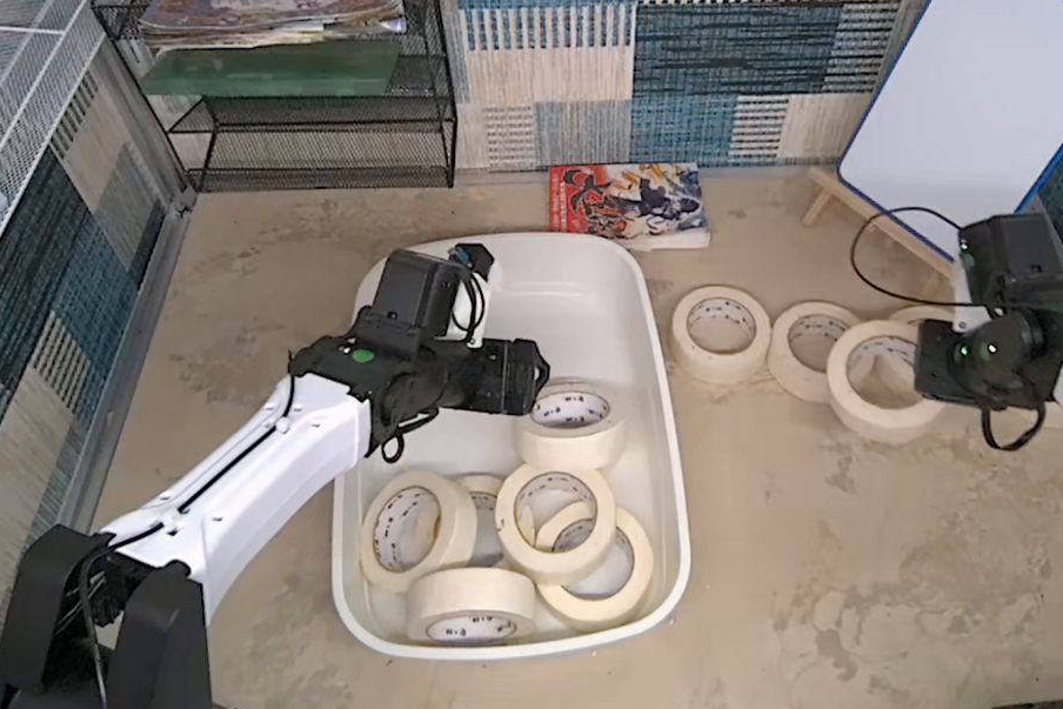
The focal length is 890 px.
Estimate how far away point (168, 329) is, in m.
1.095
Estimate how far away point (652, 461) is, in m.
0.948
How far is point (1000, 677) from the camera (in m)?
0.827
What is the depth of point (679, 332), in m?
1.033
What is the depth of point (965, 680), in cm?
82.7
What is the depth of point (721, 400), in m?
1.019
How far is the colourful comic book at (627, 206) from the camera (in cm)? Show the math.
Real size ≈ 21.1 cm
Edge pixels: (547, 206), (707, 206)
Size in the image = 707 − 547 = 160 px
Distance = focal length × real size / size in the image = 890 × 21.1 / 160 = 117.4 cm
